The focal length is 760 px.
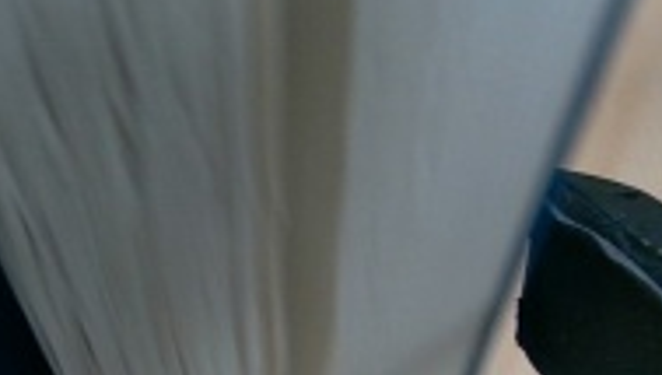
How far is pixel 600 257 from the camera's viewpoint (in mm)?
88

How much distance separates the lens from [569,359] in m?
0.095

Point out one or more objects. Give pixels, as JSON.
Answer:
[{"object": "book", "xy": [222, 169]}]

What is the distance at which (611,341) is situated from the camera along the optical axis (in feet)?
0.288

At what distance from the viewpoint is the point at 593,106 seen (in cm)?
24.1

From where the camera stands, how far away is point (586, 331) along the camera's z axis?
92 mm

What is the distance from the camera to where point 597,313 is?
0.090m
